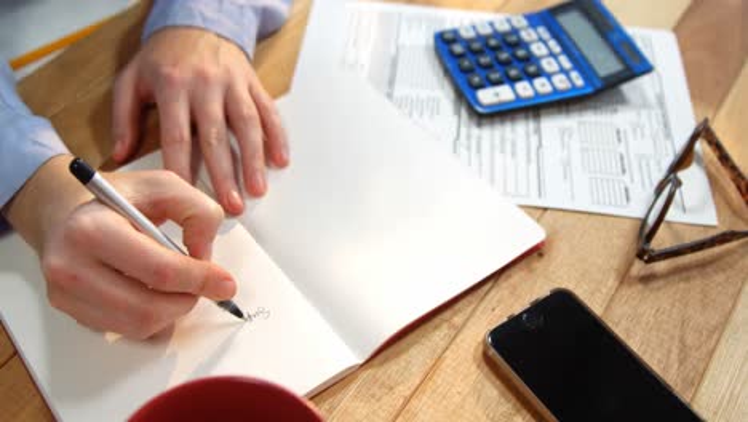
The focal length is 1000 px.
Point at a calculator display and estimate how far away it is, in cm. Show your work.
Location: (590, 42)
Edge pixels: (563, 11), (616, 72)
Apparent span = √((616 − 563)² + (72 − 11)²) = 81 px
Real span ≈ 6.6 cm
Distance = focal length × real span / apparent span = 1000 × 6.6 / 81 = 81.5 cm
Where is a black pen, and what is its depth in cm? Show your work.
Location: (133, 216)
Edge pixels: (72, 160), (246, 318)
Apparent span = √((246 − 72)² + (318 − 160)²) = 235 px
Real span ≈ 14.0 cm
Distance = focal length × real span / apparent span = 1000 × 14.0 / 235 = 59.6 cm
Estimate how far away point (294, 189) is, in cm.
72.3
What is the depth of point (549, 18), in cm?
84.6
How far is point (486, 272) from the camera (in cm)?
68.1
